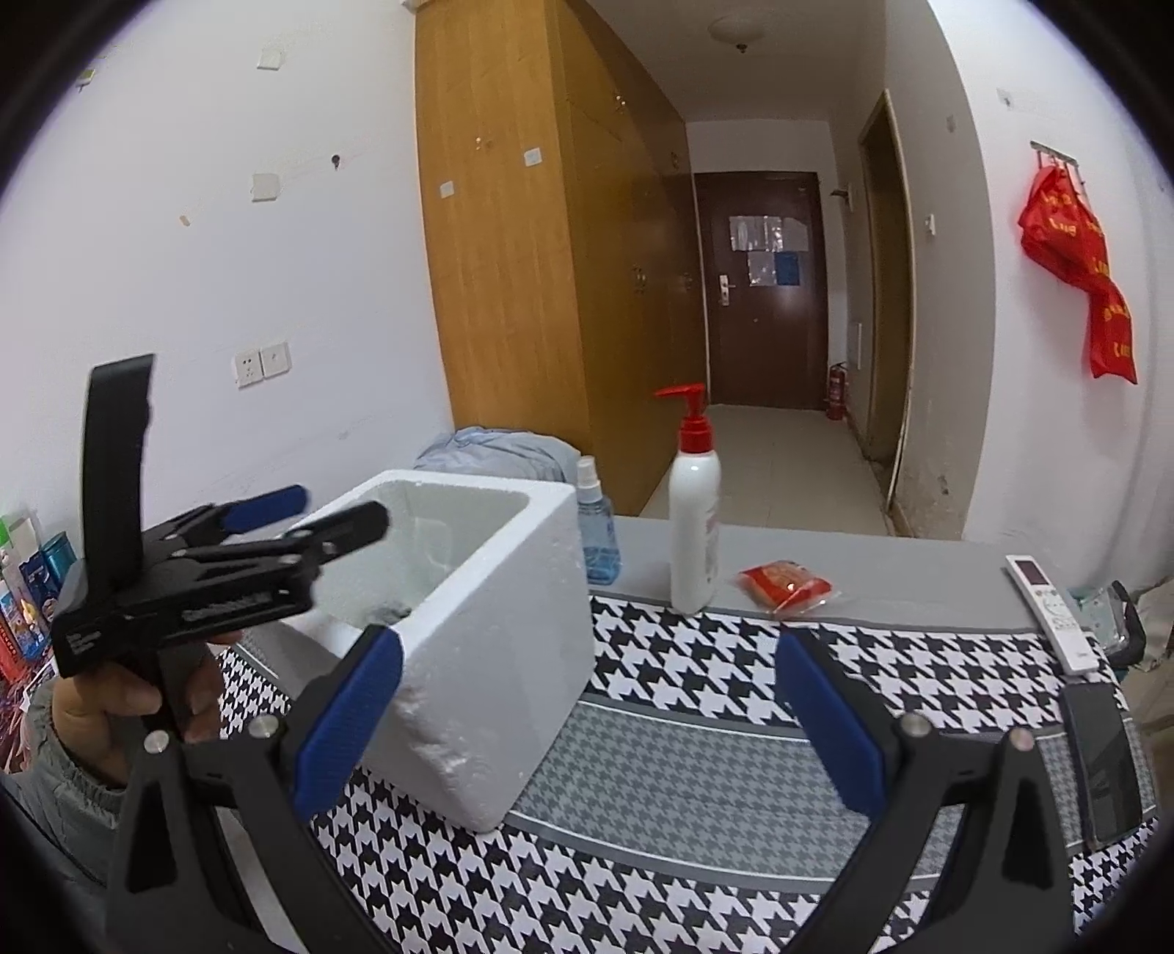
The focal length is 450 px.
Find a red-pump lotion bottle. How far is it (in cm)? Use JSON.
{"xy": [694, 514], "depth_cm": 34.6}
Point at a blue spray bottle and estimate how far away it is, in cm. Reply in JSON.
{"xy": [596, 533], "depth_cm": 42.7}
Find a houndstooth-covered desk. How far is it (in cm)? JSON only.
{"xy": [698, 867], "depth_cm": 18.3}
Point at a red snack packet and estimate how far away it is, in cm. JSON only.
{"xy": [787, 584], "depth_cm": 36.8}
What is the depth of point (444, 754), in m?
0.173
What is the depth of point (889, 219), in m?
1.674
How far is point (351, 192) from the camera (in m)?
1.039
